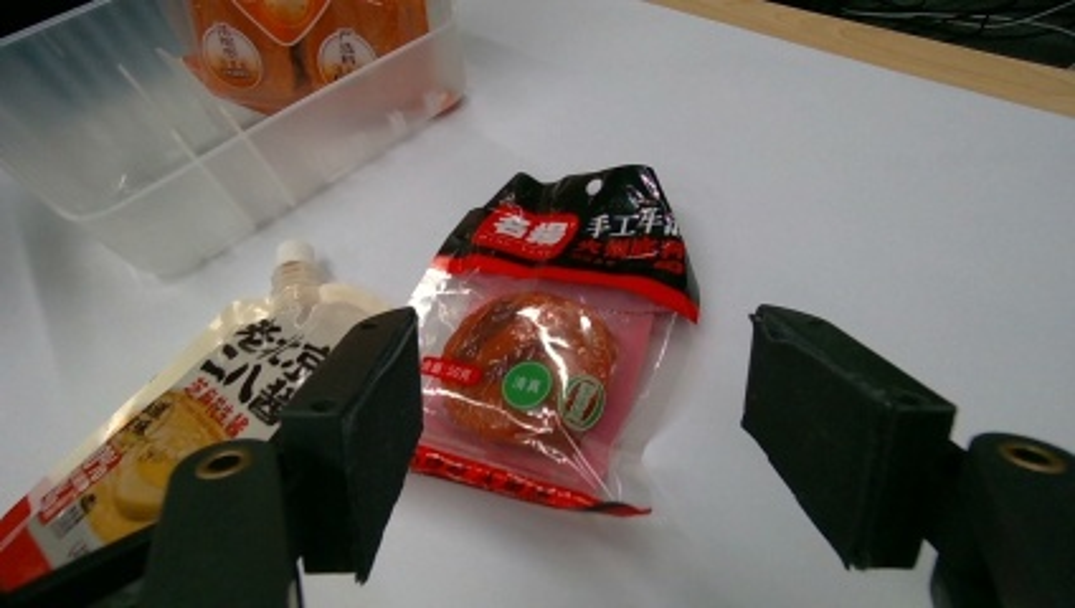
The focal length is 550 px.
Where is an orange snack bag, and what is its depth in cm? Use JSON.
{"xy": [313, 41], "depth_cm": 31.3}
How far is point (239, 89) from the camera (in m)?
0.33
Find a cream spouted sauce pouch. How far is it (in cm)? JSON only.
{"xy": [191, 406], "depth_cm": 21.5}
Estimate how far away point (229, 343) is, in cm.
23.4
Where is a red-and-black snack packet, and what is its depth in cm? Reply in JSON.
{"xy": [551, 343], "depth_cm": 19.0}
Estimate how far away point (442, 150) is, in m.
0.32
